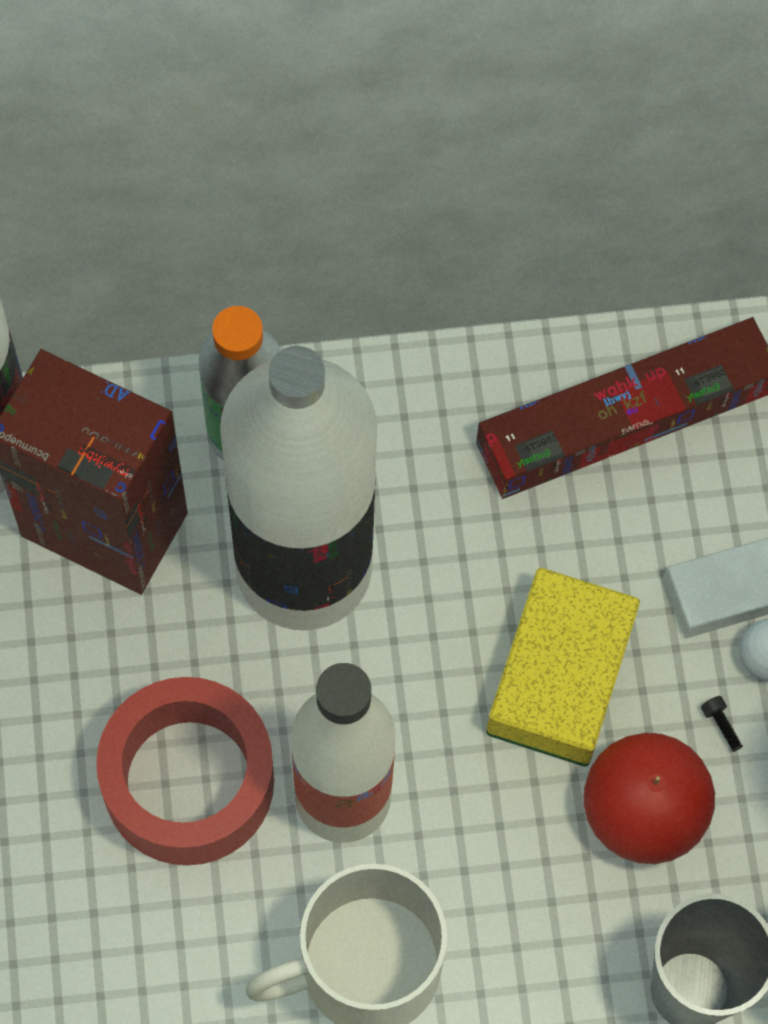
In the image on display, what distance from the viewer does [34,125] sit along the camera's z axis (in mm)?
1794

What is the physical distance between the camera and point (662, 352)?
66.58 inches

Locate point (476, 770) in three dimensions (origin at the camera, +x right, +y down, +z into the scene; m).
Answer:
(0.058, 0.162, 1.628)

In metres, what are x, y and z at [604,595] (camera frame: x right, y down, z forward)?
(0.138, 0.052, 1.627)

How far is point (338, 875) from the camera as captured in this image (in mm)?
1516

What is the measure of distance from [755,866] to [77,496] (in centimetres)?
47.6

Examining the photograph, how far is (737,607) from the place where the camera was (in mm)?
1645

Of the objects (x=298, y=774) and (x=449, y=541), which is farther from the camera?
(x=449, y=541)

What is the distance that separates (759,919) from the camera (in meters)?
1.483

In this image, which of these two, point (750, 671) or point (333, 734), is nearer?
point (333, 734)

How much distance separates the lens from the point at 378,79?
5.877 ft

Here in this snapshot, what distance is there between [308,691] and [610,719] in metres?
0.192

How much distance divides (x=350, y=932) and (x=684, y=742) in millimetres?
243

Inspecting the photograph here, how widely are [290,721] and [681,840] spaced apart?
0.848ft

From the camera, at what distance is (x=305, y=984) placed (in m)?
1.554

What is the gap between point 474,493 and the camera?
66.67 inches

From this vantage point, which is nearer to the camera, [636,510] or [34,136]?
[636,510]
